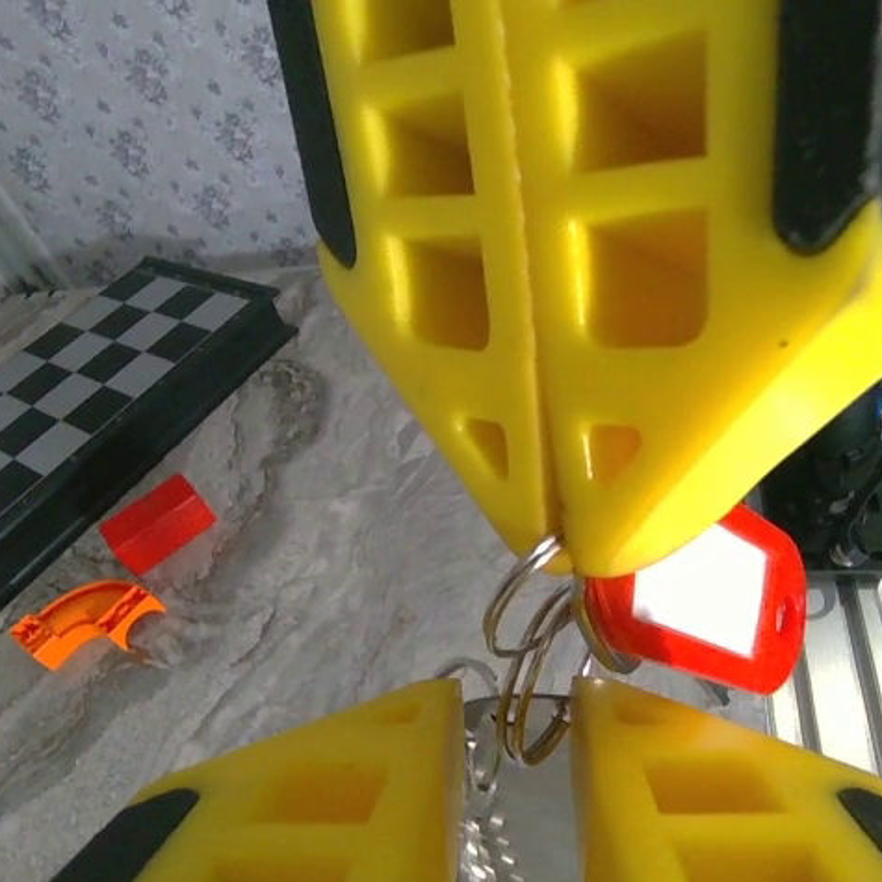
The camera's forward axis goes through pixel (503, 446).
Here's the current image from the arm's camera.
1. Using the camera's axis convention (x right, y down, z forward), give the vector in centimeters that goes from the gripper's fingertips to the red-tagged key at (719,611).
(2.5, -1.5, -0.6)
